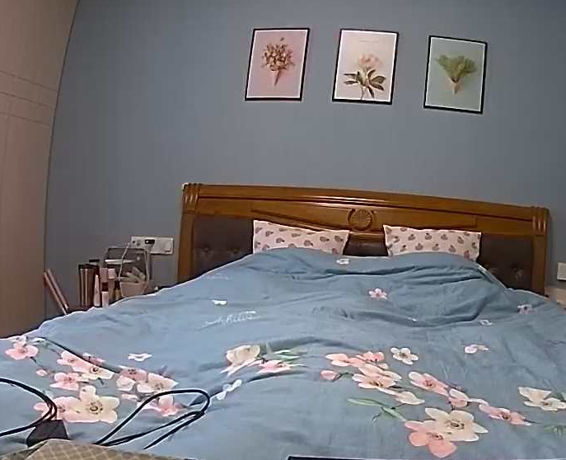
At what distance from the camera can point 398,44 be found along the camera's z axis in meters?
2.445

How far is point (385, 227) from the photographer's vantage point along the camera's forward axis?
2.306 meters

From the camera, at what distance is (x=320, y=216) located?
2.410 metres

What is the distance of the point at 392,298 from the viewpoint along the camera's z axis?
1793mm

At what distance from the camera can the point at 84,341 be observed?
3.697 feet

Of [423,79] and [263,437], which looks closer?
[263,437]

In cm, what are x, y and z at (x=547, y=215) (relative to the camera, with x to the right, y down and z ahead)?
(128.2, -10.3, 225.7)

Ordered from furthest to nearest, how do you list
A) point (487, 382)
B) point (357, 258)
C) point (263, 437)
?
point (357, 258) > point (487, 382) > point (263, 437)

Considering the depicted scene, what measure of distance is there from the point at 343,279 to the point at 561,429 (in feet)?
4.367

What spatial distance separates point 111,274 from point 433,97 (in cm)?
183.7

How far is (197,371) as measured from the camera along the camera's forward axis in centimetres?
98.2

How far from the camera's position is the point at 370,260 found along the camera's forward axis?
2133 millimetres

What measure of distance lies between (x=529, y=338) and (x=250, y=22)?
83.62 inches

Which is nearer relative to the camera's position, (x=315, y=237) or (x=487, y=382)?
(x=487, y=382)

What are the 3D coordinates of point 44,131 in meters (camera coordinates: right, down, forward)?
(-1.425, -0.613, 2.725)

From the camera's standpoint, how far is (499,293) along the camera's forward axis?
1.900 meters

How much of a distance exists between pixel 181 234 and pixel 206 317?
1.314m

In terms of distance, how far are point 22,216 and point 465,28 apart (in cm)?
254.2

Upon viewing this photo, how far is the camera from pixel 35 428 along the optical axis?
64.4 cm

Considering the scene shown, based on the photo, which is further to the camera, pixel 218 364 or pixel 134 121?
pixel 134 121

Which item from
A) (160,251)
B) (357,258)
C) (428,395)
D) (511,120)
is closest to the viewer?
(428,395)

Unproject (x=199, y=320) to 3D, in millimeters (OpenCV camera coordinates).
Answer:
(-217, 221, 1277)

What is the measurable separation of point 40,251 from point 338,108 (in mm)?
1855
